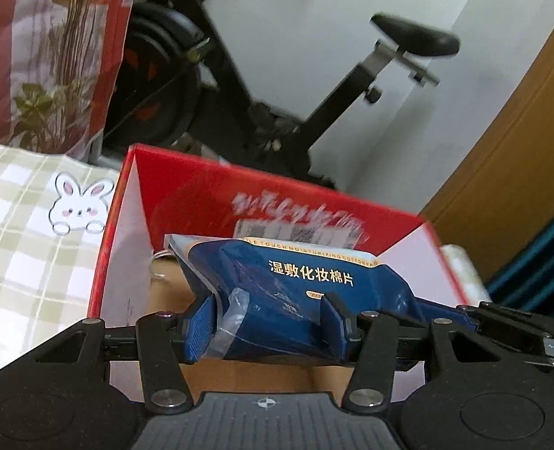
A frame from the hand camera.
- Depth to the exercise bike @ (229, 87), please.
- about 0.897 metres
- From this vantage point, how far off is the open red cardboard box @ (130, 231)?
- about 0.223 metres
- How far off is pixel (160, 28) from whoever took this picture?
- about 0.772 metres
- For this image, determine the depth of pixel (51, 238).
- about 0.283 metres
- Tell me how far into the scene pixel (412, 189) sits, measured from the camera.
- about 0.922 metres
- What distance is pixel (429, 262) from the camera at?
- about 0.328 metres
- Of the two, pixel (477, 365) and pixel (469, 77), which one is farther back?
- pixel (469, 77)
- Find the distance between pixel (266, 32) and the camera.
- about 1.026 metres
